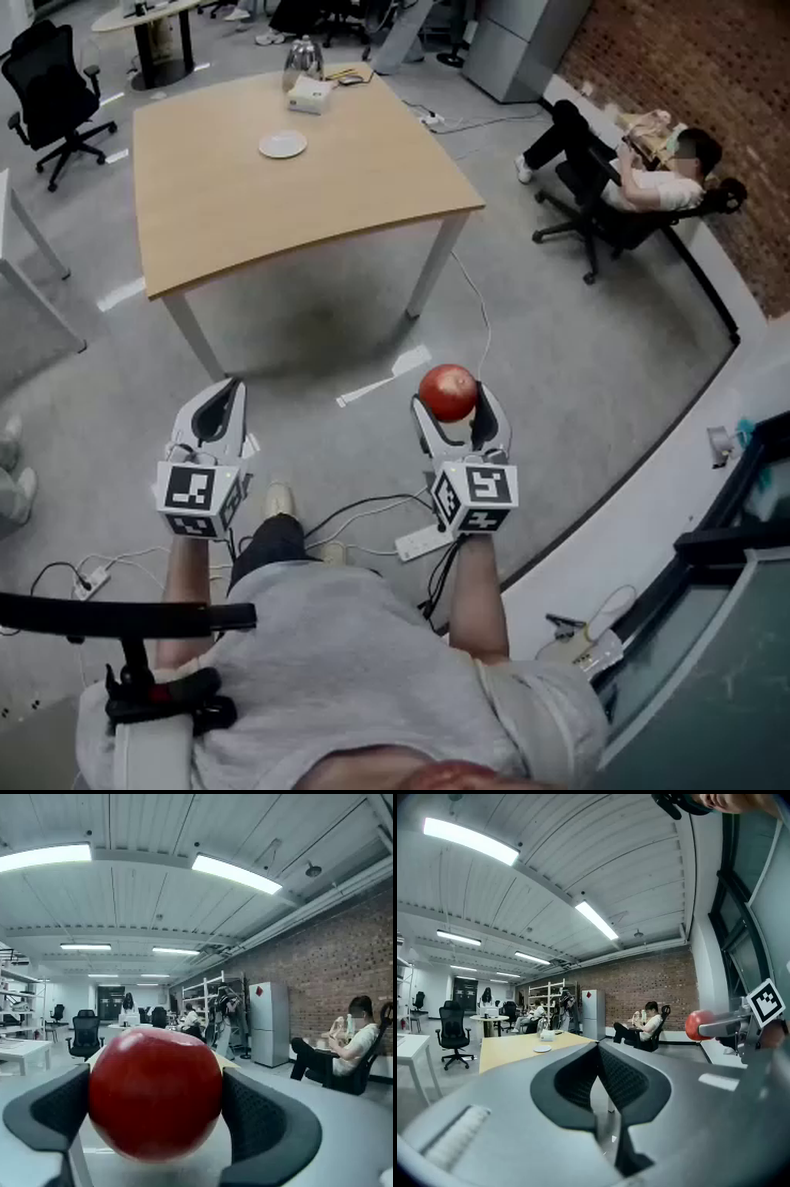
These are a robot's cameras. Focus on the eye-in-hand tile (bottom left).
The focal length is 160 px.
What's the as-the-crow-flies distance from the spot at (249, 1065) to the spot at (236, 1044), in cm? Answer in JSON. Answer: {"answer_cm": 96.5}
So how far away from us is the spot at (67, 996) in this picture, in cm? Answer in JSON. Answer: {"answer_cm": 444.7}
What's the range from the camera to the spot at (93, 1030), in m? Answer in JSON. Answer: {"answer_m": 2.430}
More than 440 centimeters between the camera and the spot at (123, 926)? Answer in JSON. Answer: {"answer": false}
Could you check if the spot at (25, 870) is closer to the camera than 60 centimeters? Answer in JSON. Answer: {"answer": false}
